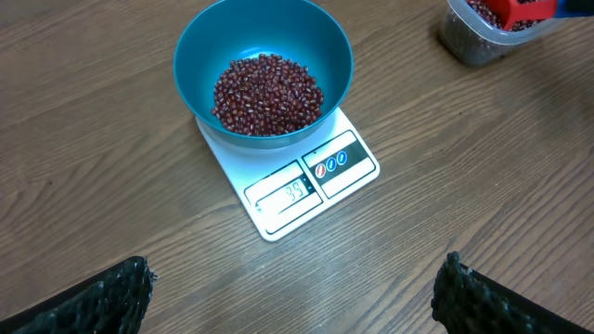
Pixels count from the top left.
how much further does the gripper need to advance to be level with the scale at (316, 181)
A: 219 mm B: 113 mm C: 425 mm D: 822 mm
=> A
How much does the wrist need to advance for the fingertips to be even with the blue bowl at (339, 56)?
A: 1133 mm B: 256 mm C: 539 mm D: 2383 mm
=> B
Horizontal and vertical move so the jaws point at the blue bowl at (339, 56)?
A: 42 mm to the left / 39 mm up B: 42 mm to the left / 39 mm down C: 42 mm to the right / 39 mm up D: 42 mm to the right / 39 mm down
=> C
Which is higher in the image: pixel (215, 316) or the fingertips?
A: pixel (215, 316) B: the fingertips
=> B
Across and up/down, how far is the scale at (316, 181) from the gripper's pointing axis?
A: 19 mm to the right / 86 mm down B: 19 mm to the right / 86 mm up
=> A
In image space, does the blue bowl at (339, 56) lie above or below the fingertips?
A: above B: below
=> A
